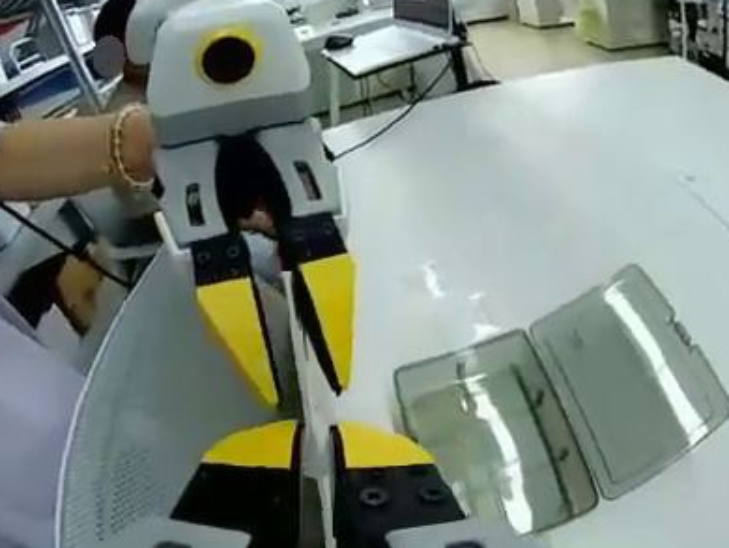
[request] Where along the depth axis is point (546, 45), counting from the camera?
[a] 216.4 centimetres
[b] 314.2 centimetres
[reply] [b]
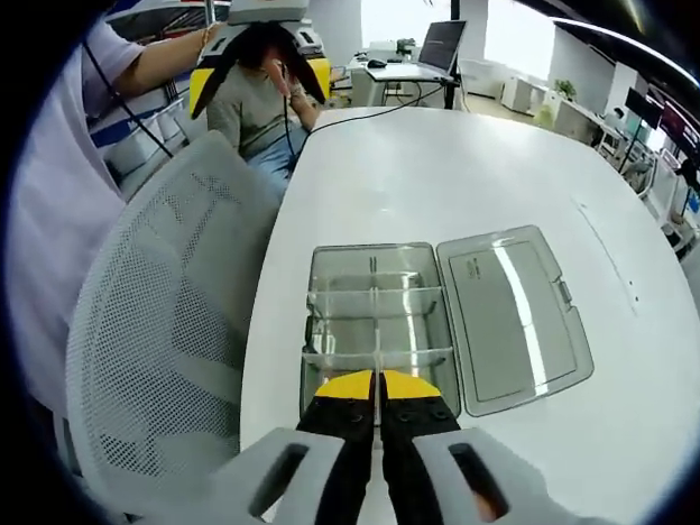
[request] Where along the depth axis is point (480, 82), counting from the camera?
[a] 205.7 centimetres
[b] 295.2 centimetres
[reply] [b]
